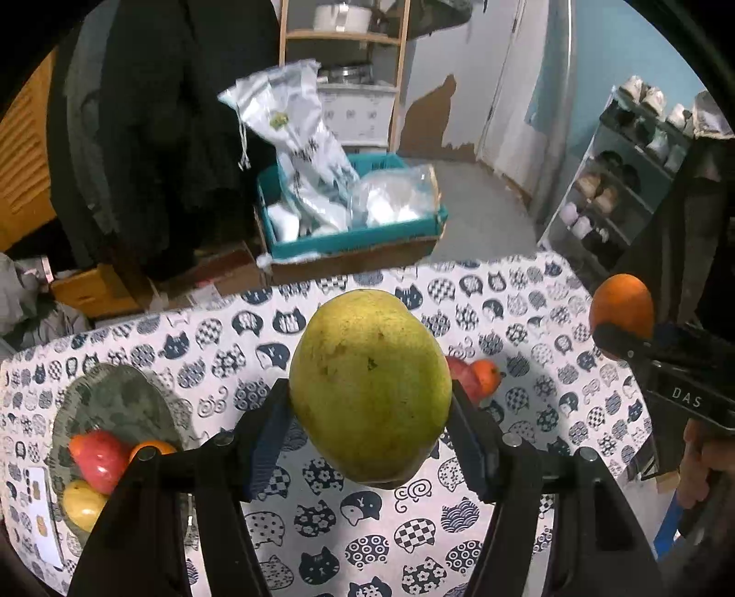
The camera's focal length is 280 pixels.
pixel (545, 462) z-depth - 6 centimeters
closer to camera (pixel (366, 119) vs pixel (545, 102)) - Pixel (366, 119)
shallower of pixel (568, 245) and pixel (323, 395) - Pixel (323, 395)
camera range to pixel (301, 114) - 44 centimeters
pixel (427, 98) camera range - 123 centimeters
